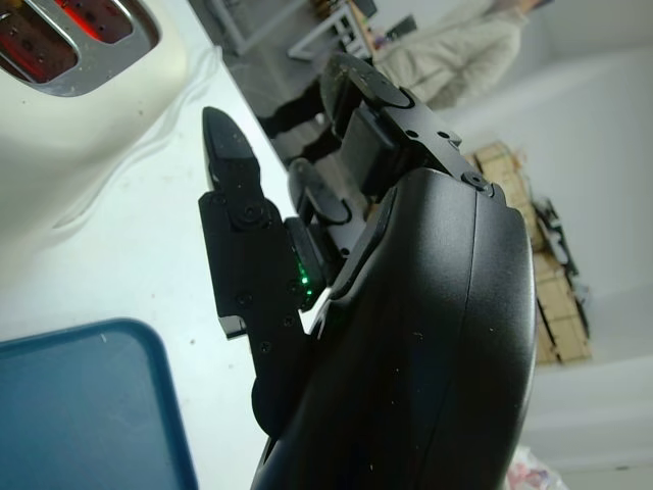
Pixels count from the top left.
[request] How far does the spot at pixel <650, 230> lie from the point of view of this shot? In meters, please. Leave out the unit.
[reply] 2.38
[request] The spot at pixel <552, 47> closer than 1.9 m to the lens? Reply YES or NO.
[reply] NO
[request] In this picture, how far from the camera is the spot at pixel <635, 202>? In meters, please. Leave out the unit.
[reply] 2.40
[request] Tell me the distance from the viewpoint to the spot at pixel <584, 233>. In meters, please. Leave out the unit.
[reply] 2.56
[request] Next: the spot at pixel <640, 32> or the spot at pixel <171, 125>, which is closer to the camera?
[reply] spot at pixel <171, 125>
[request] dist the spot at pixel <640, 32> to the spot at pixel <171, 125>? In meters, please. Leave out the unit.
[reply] 3.61
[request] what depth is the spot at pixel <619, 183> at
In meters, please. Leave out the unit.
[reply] 2.42
